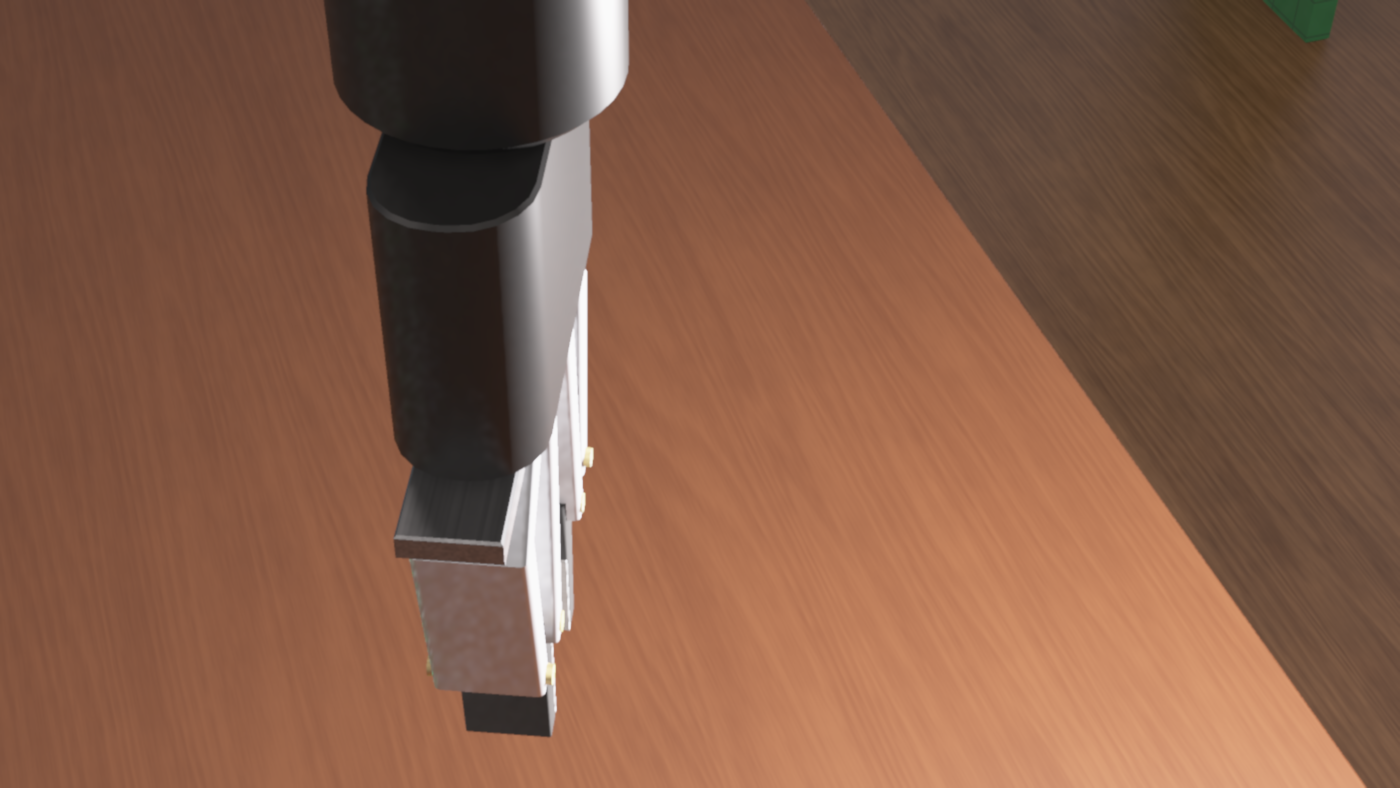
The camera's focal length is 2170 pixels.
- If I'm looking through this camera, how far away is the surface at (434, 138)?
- 14.8 inches.
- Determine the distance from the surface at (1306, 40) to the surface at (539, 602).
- 97.4 inches.
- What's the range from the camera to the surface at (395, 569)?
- 40.7 inches.
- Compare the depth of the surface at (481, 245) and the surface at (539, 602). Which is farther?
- The surface at (539, 602).
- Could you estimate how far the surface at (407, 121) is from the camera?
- 14.7 inches.
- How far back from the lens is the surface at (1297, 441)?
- 86.1 inches.
